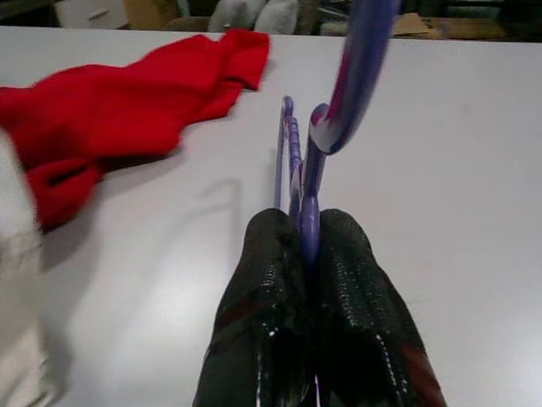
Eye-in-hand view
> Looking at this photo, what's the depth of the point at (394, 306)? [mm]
~63 mm.
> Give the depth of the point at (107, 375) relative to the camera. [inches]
~6.7 in.
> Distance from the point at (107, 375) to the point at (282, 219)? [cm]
~14.0 cm.
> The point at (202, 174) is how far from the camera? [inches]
~11.4 in.
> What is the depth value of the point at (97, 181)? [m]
~0.275 m.
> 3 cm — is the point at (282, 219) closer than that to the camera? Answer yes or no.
No.
